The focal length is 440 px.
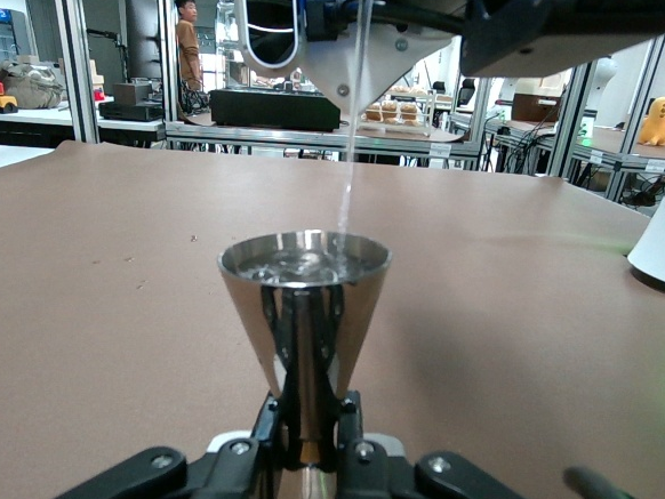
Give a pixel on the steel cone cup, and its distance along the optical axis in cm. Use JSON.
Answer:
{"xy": [304, 311], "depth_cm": 10.5}

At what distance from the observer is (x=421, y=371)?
0.318 metres

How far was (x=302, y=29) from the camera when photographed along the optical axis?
0.233 metres

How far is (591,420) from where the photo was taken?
0.914ft

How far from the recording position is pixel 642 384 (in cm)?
32.0

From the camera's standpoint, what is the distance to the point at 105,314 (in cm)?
36.1

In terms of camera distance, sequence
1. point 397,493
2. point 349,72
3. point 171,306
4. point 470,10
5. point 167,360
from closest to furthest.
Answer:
point 397,493 < point 470,10 < point 349,72 < point 167,360 < point 171,306

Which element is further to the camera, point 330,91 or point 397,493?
point 330,91

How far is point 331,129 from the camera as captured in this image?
173.2 centimetres

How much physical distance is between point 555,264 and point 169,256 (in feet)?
1.503

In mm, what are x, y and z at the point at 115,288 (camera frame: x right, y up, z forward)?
(-198, -36, 405)

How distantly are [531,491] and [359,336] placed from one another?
0.179 metres

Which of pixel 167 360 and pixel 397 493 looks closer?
pixel 397 493

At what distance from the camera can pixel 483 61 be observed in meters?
0.170

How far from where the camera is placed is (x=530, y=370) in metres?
0.328

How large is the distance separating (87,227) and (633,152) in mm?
2118

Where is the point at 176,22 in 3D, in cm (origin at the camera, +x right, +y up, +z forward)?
(-54.7, 79.8, 158.0)

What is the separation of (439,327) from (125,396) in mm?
248
